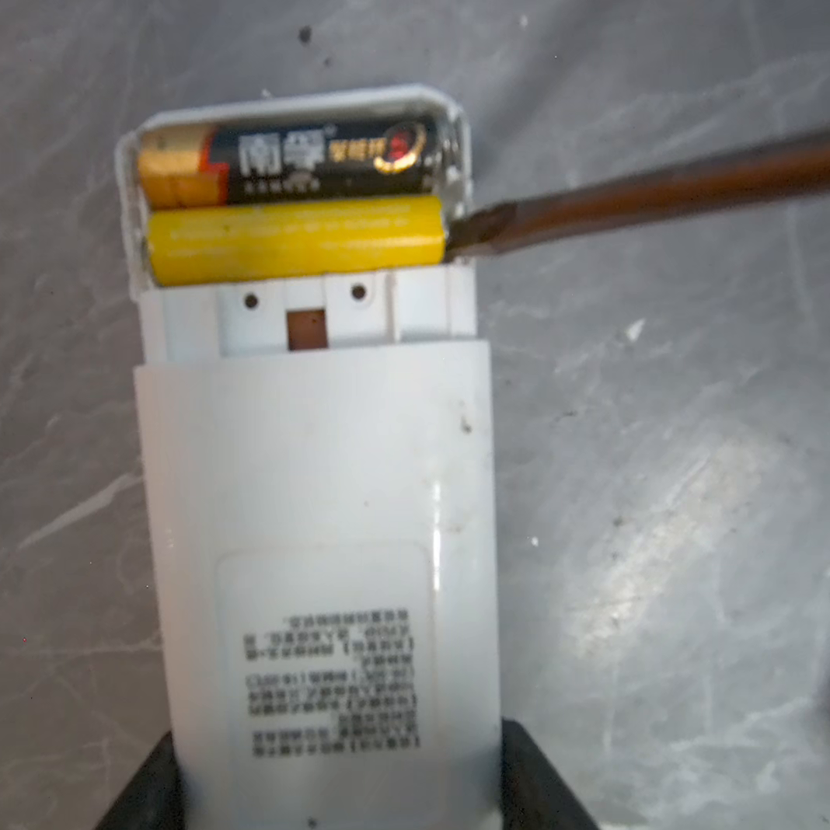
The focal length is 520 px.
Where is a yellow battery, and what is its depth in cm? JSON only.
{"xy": [314, 238], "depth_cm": 7.2}
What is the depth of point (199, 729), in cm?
7.9
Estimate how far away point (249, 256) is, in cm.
7.3
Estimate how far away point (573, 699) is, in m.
0.097
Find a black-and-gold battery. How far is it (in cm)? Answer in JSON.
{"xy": [200, 163], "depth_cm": 7.3}
